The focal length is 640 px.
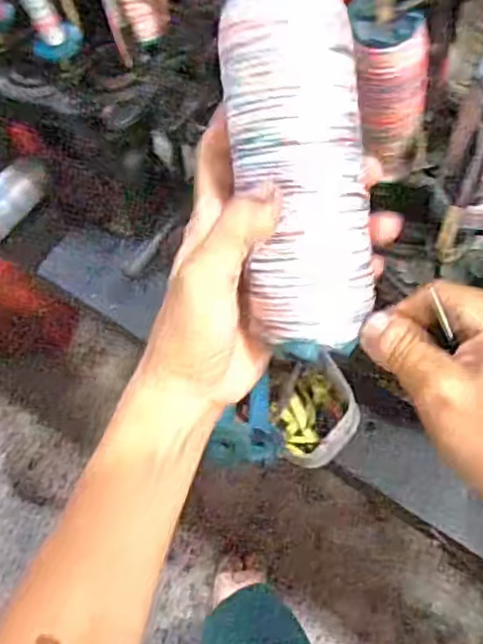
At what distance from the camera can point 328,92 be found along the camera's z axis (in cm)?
26.1

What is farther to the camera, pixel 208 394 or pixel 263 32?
pixel 208 394

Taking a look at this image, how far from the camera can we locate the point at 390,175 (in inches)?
18.49

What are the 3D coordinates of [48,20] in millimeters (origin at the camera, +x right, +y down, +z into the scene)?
(-173, -270, 573)

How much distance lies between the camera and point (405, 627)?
3.668ft

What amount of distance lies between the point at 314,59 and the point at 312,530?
41.54 inches

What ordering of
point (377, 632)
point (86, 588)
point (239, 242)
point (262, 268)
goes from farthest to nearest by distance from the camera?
point (377, 632)
point (86, 588)
point (262, 268)
point (239, 242)

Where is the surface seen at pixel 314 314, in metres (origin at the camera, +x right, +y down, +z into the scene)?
(0.031, -0.003, 0.271)

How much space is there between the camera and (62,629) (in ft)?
1.010

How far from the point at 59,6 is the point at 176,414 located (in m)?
0.460

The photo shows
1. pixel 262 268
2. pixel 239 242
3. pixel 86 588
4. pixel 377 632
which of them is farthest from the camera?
pixel 377 632

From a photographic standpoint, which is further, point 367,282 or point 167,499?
point 167,499

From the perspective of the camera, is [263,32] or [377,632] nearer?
[263,32]

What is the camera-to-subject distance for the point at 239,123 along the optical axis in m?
0.263

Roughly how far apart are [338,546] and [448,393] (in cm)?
101.1

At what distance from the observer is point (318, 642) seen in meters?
1.118

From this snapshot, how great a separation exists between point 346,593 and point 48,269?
77.9cm

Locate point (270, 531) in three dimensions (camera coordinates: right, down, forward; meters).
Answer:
(0.056, 0.385, 1.190)

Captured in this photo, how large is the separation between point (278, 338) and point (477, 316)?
0.084m

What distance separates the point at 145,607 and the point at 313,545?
910mm

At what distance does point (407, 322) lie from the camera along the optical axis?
27.0 cm

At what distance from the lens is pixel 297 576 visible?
45.73 inches

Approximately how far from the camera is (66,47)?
0.602 m
